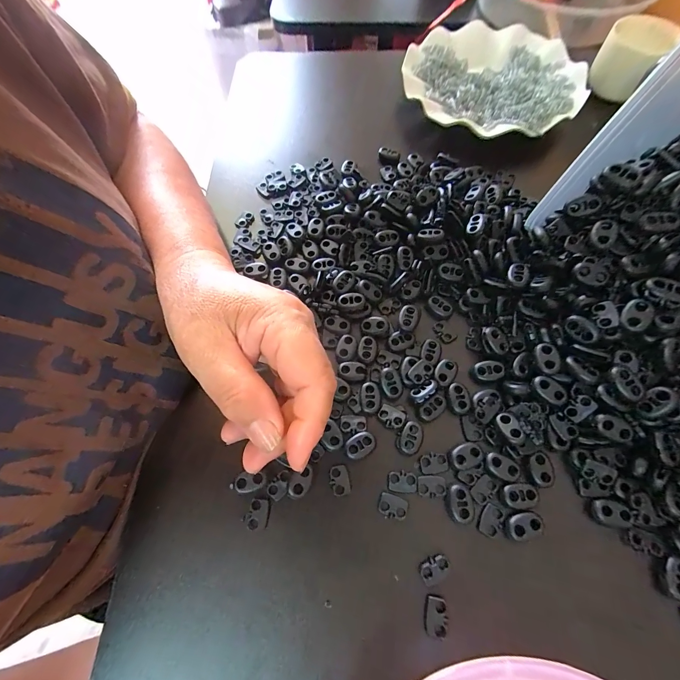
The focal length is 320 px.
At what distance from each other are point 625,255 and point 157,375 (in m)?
0.31

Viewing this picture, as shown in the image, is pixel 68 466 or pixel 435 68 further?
pixel 435 68

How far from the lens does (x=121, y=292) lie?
0.602 feet

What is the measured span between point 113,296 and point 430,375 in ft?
0.66

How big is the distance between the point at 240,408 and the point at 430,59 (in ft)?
1.37

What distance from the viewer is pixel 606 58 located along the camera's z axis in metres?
0.33

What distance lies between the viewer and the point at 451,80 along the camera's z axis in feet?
1.09

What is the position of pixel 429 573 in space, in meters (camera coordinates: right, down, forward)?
(0.051, 0.133, 0.180)

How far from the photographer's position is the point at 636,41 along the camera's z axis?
334 mm

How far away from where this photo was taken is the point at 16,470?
5.78 inches

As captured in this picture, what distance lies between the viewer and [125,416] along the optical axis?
18.5 cm

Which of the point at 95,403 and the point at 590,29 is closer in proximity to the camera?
the point at 95,403

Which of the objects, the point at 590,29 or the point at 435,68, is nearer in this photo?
the point at 435,68

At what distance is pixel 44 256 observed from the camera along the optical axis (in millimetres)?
155

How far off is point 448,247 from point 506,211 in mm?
64

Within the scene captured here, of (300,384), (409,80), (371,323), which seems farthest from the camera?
(409,80)

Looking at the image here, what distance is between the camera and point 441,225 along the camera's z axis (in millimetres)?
253

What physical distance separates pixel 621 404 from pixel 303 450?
0.19 metres

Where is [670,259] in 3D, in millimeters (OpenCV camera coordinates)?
(196, -48, 188)

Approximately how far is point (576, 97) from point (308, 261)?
0.33 meters

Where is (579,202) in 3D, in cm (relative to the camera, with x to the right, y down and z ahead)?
(16.2, -9.2, 21.3)

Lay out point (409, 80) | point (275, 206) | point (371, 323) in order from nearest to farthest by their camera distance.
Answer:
point (371, 323), point (275, 206), point (409, 80)

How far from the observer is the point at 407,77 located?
13.34 inches
